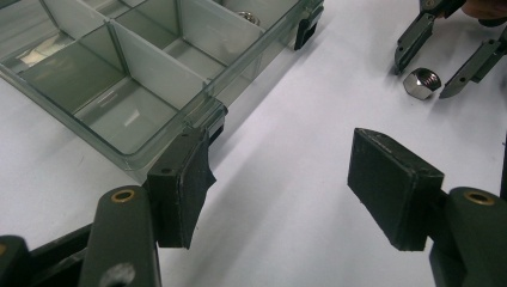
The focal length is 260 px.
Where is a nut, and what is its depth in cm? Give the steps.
Location: (422, 81)
Edge pixels: (411, 72), (430, 93)
Apparent size = √((430 − 411)² + (93 − 72)²) = 28 px
Real size ≈ 2.1 cm
Depth = focal length × real size / apparent size = 260 × 2.1 / 28 = 19.5 cm
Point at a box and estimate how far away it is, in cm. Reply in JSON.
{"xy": [173, 127], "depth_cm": 10.8}
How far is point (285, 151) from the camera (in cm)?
15.8
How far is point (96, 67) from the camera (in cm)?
13.9
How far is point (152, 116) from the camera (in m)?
0.153
